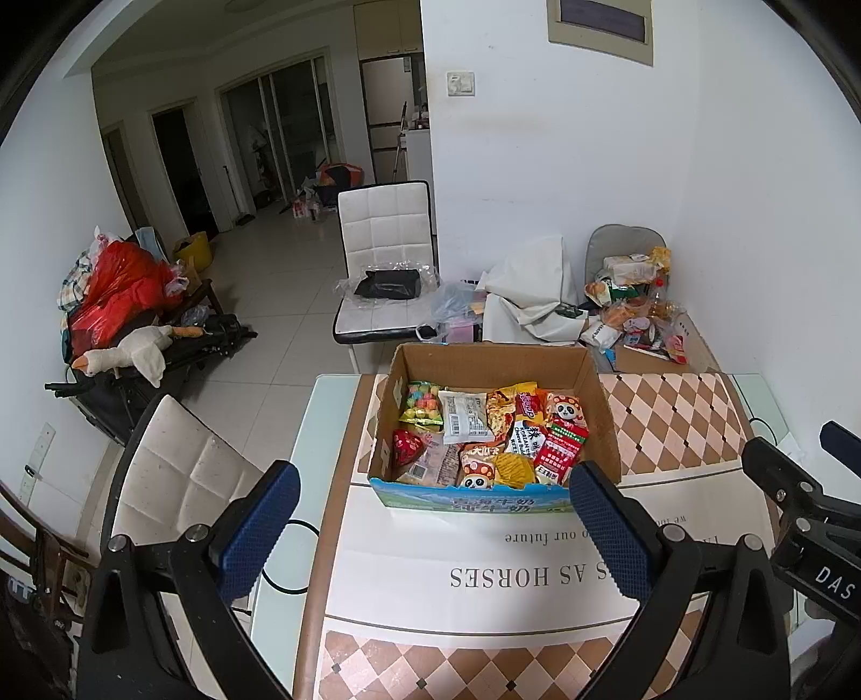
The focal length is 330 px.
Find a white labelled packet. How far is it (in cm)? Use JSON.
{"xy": [466, 418], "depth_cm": 50.5}
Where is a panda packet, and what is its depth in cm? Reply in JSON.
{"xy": [565, 418], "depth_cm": 49.8}
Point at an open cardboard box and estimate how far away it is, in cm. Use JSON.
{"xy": [606, 410], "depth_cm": 44.6}
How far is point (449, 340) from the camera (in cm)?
116.5
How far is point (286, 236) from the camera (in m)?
2.951
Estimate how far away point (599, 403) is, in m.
0.473
